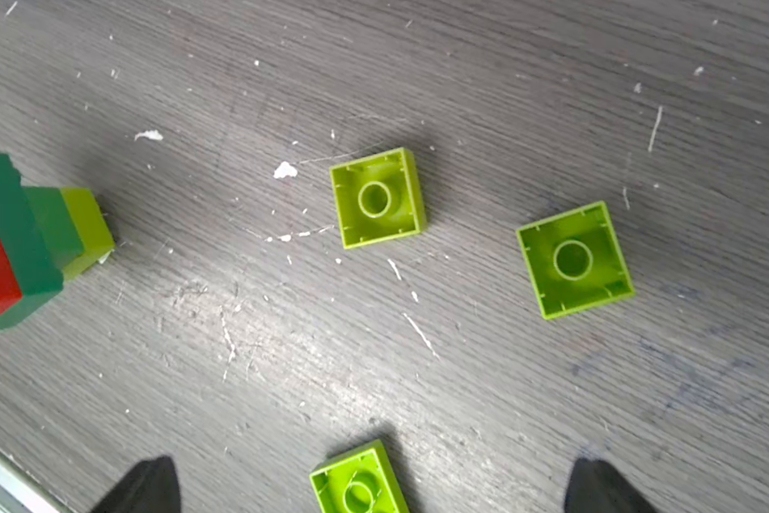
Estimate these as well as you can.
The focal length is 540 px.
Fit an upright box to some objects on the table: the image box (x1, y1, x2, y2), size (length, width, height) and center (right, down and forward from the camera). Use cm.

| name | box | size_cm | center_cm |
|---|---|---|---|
| lime green toy brick | [517, 201, 635, 320] | [3.2, 3.2, 2.3] | [7.0, -0.2, 20.4] |
| lime green toy brick | [331, 147, 427, 249] | [3.4, 3.2, 2.4] | [0.0, -2.5, 22.1] |

